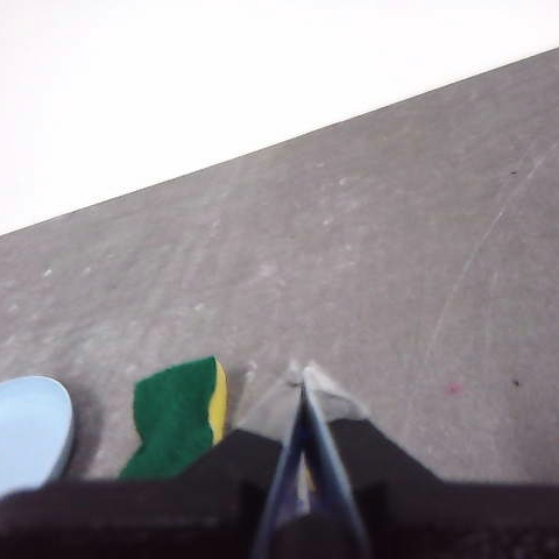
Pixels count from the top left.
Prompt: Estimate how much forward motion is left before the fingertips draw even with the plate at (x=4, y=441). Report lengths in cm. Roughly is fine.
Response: Roughly 26cm.

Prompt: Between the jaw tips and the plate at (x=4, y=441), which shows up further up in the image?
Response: In the image, the jaw tips appear further up.

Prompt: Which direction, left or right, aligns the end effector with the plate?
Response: Left for the plate.

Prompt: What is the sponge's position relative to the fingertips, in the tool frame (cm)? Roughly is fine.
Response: Move 8cm left, 14cm down and 20cm forward.

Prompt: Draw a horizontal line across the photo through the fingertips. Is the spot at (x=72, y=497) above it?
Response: No.

